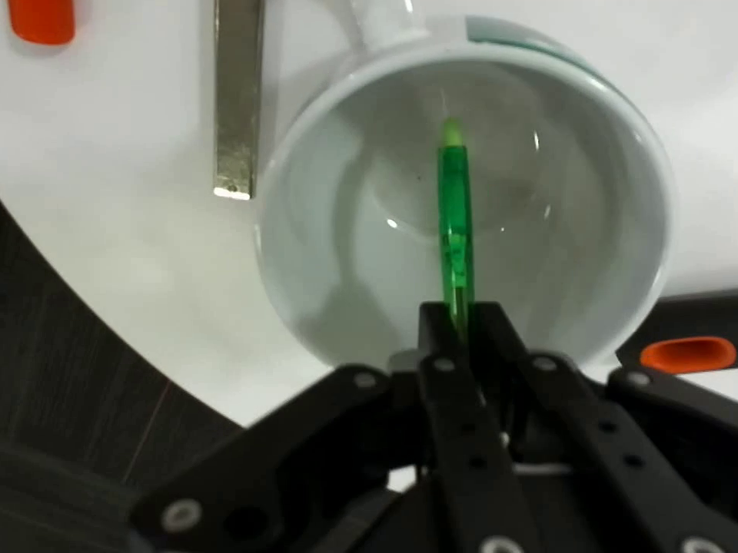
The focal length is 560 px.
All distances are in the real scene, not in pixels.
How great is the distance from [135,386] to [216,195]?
1231 millimetres

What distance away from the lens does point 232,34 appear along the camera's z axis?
0.202 m

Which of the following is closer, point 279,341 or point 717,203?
point 717,203

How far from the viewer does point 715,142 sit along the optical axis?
8.80 inches

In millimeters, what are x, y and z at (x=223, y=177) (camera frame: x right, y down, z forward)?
(-62, -42, 238)

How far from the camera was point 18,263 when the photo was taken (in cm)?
117.2

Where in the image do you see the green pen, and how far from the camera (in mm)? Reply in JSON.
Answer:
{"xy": [454, 199], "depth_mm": 180}

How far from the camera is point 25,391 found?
1375 millimetres

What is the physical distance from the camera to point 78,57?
22.3 cm

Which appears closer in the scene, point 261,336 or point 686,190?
point 686,190

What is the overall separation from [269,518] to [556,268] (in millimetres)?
161

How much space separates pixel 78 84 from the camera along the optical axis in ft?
0.750

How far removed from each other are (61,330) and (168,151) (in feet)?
3.944

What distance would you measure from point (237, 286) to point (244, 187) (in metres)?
0.062

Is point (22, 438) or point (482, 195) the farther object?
point (22, 438)

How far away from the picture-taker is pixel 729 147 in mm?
224

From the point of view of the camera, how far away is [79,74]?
22.7 centimetres

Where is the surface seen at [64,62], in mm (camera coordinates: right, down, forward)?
(-122, -86, 224)
